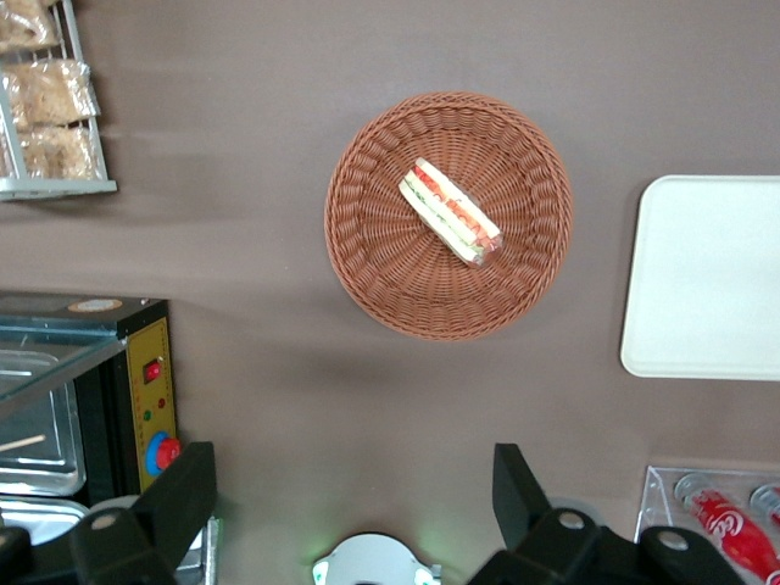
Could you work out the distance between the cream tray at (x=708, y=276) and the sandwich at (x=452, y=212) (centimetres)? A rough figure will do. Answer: About 36 centimetres
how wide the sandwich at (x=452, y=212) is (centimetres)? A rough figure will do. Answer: About 5 centimetres
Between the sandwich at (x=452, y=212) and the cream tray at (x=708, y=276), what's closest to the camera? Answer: The sandwich
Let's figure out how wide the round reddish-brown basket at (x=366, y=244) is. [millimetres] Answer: About 291 millimetres
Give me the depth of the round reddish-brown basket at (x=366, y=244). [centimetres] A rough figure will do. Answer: About 61 centimetres
